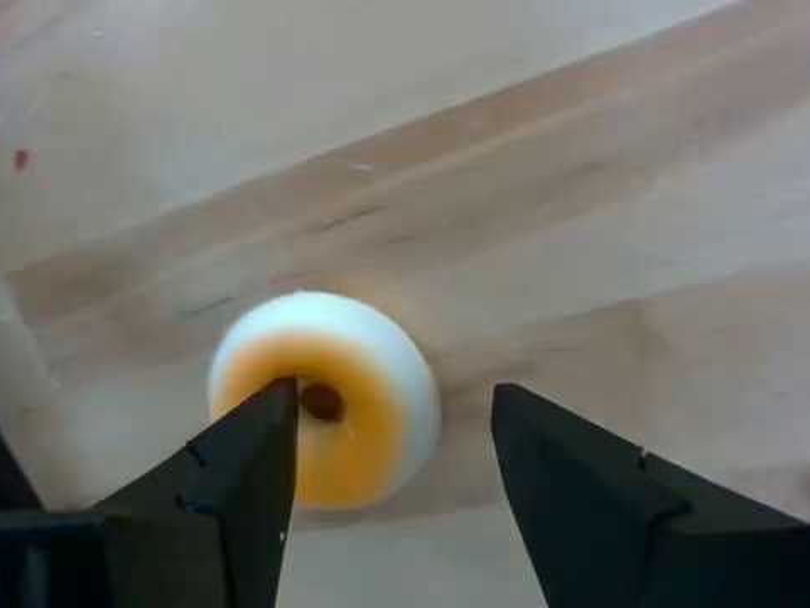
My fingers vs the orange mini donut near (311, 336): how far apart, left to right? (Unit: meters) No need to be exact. Left 0.02 meters
